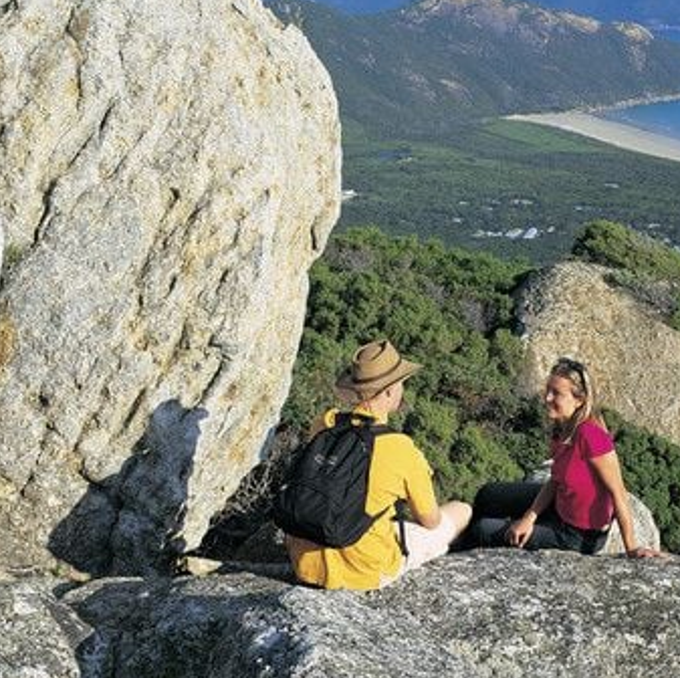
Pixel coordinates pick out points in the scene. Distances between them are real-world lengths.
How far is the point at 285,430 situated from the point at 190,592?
812 cm

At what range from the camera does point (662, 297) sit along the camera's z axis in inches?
1120

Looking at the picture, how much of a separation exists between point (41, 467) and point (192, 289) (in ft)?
9.03

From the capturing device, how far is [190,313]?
537 inches

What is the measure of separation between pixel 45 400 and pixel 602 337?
17792 mm

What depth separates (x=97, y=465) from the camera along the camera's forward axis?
12.9m

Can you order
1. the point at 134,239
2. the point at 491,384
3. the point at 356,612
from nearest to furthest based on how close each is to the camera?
the point at 356,612 → the point at 134,239 → the point at 491,384

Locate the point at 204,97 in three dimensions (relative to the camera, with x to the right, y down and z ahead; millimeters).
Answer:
(-1677, -3031, 13943)

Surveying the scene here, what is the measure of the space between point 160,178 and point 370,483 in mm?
5890

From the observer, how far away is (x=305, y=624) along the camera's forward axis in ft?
25.6

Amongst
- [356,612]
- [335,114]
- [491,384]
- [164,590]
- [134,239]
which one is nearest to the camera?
[356,612]

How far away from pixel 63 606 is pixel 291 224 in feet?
23.0

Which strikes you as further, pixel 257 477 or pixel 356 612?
pixel 257 477

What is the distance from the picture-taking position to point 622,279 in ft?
95.8

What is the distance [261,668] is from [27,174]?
24.3 ft

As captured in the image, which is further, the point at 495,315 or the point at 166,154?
the point at 495,315

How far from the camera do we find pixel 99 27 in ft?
44.5

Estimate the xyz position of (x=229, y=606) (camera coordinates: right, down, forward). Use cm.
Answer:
(-93, 226, 940)

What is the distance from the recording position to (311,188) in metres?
15.8

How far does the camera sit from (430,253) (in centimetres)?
3238

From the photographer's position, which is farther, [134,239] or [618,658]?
[134,239]

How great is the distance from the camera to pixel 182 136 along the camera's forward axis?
13.7 metres

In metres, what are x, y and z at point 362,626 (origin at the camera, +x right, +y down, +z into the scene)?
(0.17, 2.13, 8.13)
